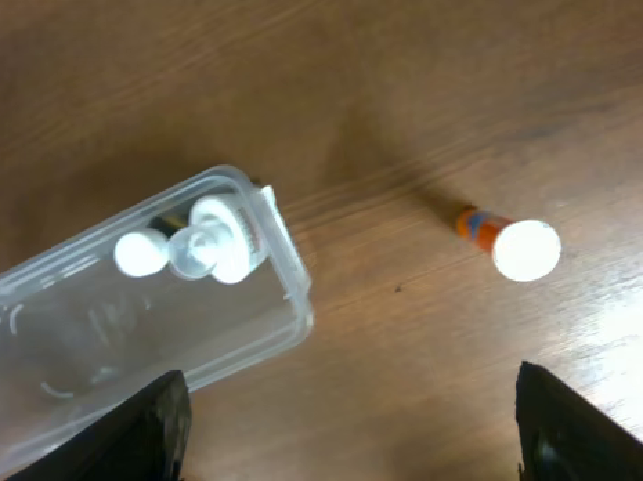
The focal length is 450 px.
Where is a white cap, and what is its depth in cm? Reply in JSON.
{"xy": [527, 246], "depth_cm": 25.1}
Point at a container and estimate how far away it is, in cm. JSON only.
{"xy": [49, 343], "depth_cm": 43.4}
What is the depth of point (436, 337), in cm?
40.1
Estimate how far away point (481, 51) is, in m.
0.366
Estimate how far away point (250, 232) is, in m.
0.312
